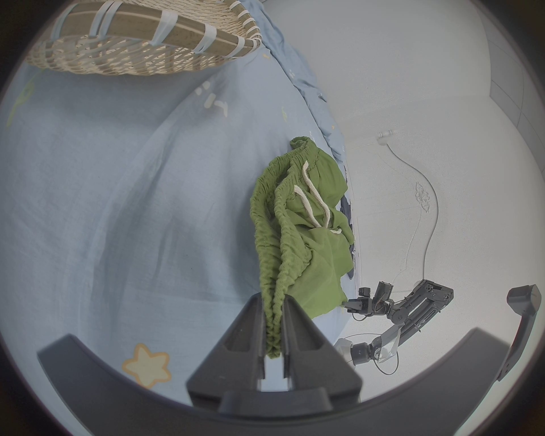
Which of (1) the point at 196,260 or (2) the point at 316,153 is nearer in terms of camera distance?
(1) the point at 196,260

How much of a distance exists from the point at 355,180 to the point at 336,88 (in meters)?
1.046

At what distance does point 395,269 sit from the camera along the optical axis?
2.375 feet

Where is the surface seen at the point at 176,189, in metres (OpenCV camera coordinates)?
(-0.072, -0.022, 0.099)

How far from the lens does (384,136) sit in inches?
40.85

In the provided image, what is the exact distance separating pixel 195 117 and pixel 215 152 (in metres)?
0.040

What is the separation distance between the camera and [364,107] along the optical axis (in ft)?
4.163

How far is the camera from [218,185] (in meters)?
0.131

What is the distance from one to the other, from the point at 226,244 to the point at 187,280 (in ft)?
0.155

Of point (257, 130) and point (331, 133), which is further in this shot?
point (331, 133)

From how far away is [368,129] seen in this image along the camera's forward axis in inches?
47.38

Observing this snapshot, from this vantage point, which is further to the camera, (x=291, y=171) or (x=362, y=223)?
(x=362, y=223)

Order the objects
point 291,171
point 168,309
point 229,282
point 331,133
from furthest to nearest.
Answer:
point 331,133 > point 291,171 > point 229,282 > point 168,309

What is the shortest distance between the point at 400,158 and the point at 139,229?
1472mm

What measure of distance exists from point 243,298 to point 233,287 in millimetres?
19

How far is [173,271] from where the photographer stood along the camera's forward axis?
88 millimetres

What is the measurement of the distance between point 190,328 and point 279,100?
1.389ft

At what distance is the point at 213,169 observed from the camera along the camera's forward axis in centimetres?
12.8

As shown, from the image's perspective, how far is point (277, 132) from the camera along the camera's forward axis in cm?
25.2

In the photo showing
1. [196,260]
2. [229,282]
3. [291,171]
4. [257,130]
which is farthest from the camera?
[257,130]

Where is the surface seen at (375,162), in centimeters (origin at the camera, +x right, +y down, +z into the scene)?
(86.2, -46.8, 102.6)

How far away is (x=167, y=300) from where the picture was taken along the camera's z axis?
80mm

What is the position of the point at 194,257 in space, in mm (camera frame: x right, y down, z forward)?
(-59, 30, 103)
